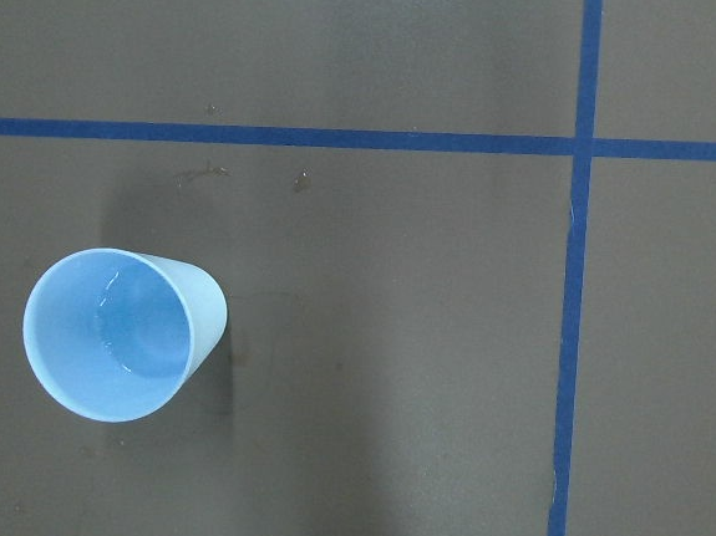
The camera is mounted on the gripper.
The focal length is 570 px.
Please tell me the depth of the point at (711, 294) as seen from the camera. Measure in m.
Approx. 0.311 meters
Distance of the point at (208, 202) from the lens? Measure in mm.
Approx. 329 millimeters
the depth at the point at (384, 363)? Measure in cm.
Approx. 32.7 centimeters
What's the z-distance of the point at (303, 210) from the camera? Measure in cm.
Approx. 32.5 centimeters
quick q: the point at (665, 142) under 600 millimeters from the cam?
Yes
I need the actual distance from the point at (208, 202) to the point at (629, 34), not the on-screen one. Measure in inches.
Approx. 9.8 inches
